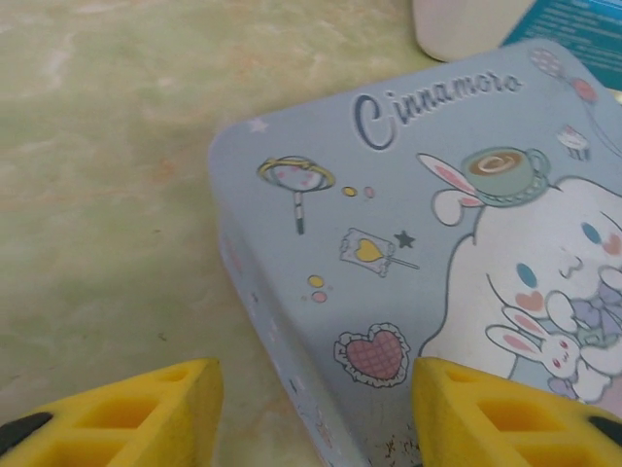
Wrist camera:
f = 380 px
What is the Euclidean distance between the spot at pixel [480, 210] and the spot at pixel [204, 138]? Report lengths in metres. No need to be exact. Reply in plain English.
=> The straight-line distance between the spot at pixel [480, 210] and the spot at pixel [204, 138] is 0.14 m.
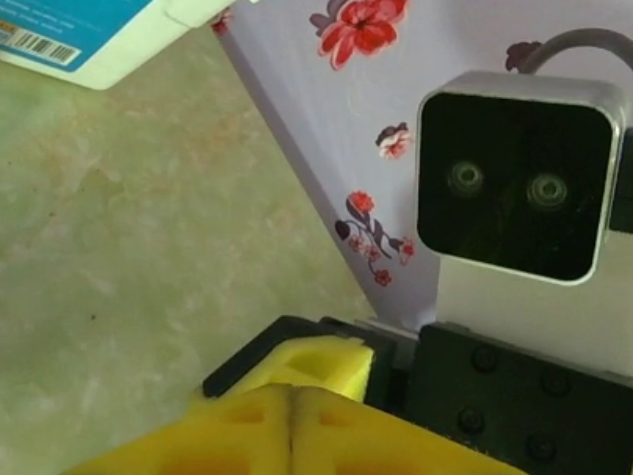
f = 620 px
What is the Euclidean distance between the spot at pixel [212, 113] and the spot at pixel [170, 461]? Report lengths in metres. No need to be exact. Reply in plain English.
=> The straight-line distance between the spot at pixel [212, 113] and the spot at pixel [170, 461] is 0.56 m.
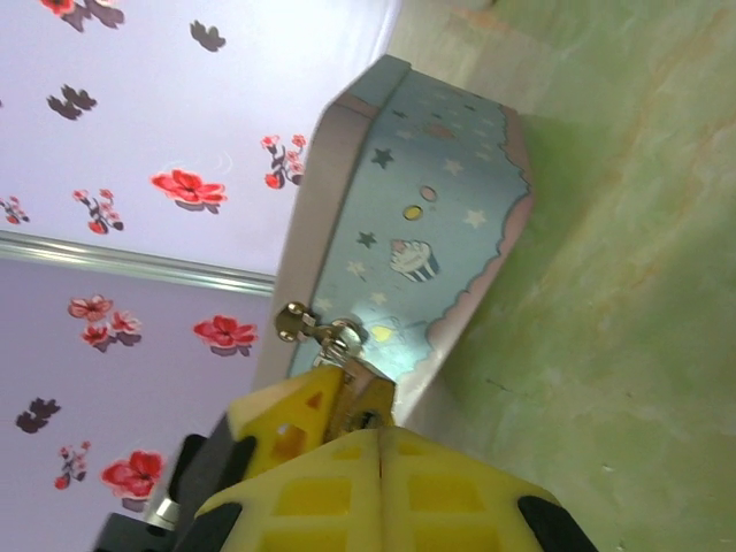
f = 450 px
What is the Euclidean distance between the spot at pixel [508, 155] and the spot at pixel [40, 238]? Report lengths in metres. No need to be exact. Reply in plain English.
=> The straight-line distance between the spot at pixel [508, 155] and the spot at pixel [40, 238] is 0.94 m.
